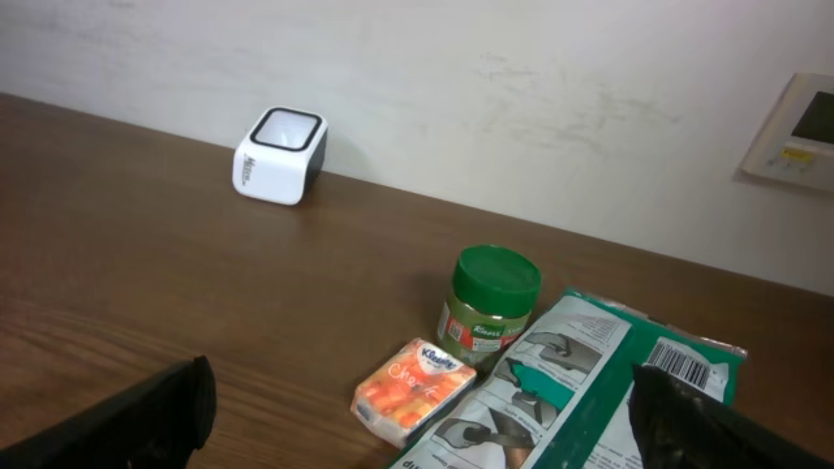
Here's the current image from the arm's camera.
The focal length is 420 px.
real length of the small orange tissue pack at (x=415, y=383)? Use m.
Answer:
0.078 m or so.
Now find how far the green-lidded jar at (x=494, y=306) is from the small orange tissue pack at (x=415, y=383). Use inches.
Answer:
Somewhere around 3.0 in.
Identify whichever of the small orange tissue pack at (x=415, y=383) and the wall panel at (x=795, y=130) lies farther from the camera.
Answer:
It's the wall panel.
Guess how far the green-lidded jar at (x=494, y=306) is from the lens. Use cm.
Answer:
Around 30.4 cm.
